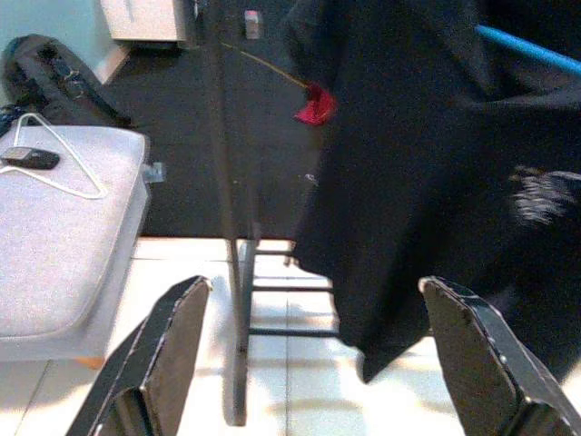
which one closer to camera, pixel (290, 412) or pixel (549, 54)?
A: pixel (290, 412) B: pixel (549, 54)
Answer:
B: pixel (549, 54)
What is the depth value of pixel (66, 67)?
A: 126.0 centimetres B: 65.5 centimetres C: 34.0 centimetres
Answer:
A: 126.0 centimetres
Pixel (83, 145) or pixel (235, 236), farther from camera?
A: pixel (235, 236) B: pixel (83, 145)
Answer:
B: pixel (83, 145)
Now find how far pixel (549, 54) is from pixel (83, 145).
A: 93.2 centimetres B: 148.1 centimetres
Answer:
A: 93.2 centimetres
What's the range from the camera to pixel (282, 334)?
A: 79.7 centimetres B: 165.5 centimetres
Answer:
A: 79.7 centimetres
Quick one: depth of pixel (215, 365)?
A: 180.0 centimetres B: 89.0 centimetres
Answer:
B: 89.0 centimetres
